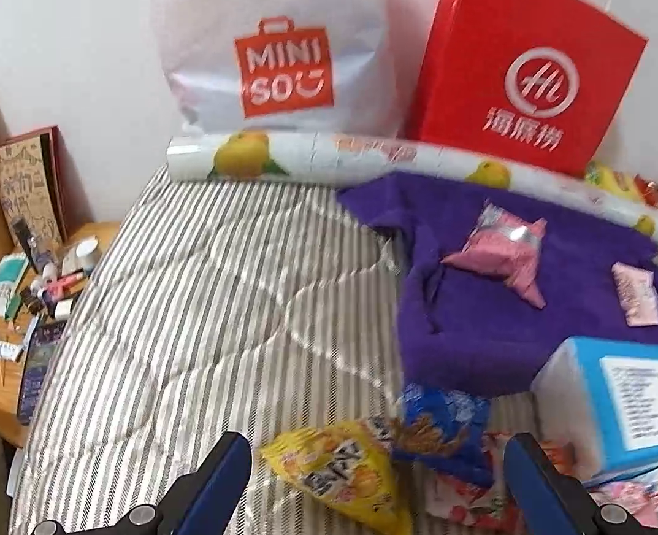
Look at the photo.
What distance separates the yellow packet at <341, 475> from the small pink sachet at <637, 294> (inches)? 14.1
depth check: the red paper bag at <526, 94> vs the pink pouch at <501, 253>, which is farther red paper bag
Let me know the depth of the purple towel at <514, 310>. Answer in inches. 11.1
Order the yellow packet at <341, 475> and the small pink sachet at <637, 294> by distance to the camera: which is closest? yellow packet
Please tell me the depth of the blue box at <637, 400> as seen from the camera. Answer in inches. 6.4
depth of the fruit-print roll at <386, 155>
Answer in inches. 14.0
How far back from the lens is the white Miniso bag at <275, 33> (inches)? 11.9
